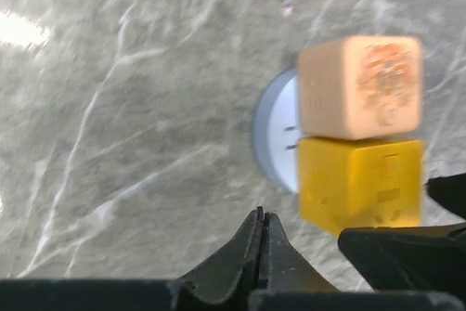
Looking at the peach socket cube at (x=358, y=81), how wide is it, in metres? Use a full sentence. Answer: The width across the peach socket cube at (x=358, y=81) works out to 0.073 metres.
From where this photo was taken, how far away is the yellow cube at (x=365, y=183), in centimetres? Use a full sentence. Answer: Relative to the camera, the yellow cube at (x=365, y=183) sits at a depth of 20.9 centimetres.
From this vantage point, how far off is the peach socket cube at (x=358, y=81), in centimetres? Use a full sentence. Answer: The depth of the peach socket cube at (x=358, y=81) is 19.5 centimetres.
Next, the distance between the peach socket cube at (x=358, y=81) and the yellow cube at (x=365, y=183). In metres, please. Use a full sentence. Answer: The 3D distance between the peach socket cube at (x=358, y=81) and the yellow cube at (x=365, y=183) comes to 0.057 metres.
